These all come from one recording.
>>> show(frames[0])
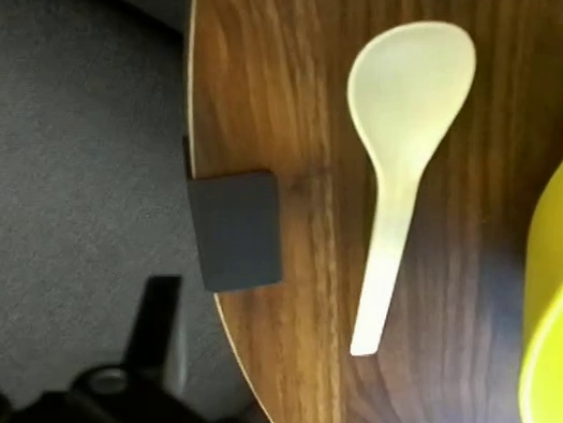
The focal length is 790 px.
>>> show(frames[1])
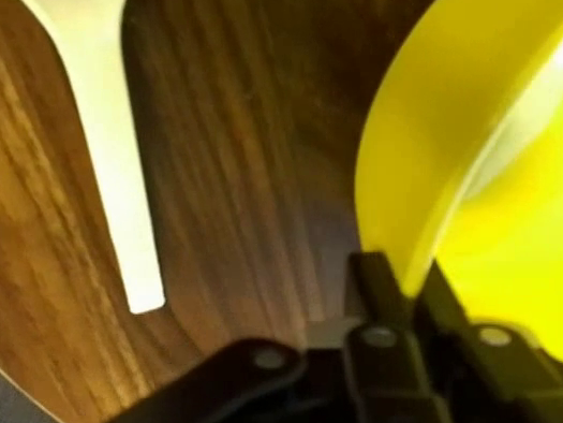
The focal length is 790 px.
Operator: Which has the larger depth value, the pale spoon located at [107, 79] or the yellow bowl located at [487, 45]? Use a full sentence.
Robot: Depth comparison of the pale spoon located at [107, 79] and the yellow bowl located at [487, 45]: the farther is the pale spoon.
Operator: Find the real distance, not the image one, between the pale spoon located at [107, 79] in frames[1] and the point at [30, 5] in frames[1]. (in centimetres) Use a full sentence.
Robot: In the real scene, the pale spoon located at [107, 79] in frames[1] and the point at [30, 5] in frames[1] are separated by 2.4 cm, point to point.
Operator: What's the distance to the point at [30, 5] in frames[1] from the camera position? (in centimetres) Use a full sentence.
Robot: From where the picture was taken, the point at [30, 5] in frames[1] is about 16.6 cm away.
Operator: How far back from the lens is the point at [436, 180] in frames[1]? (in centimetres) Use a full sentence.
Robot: Looking through the camera, the point at [436, 180] in frames[1] is about 14.3 cm away.
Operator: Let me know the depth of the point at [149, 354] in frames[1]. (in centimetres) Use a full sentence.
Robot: The distance from the camera to the point at [149, 354] in frames[1] comes out to 25.0 cm.
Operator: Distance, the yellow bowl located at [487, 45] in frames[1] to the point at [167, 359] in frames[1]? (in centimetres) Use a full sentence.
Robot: A straight line from the yellow bowl located at [487, 45] in frames[1] to the point at [167, 359] in frames[1] would be 15.3 cm long.
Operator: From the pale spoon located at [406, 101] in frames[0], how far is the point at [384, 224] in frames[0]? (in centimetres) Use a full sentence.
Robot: The pale spoon located at [406, 101] in frames[0] and the point at [384, 224] in frames[0] are 4.7 cm apart.
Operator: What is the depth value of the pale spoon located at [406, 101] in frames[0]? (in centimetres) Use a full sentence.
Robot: From the lens, the pale spoon located at [406, 101] in frames[0] is about 24.0 cm away.
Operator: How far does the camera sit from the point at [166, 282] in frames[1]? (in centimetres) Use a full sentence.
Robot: The scene depth at the point at [166, 282] in frames[1] is 23.5 cm.
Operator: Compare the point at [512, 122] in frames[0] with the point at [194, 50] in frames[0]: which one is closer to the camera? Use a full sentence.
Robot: In the depth comparison of the point at [512, 122] in frames[0] and the point at [194, 50] in frames[0], the closer one is the point at [194, 50] in frames[0].
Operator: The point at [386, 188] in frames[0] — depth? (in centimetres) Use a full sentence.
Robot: The image puts the point at [386, 188] in frames[0] at a depth of 25.7 cm.
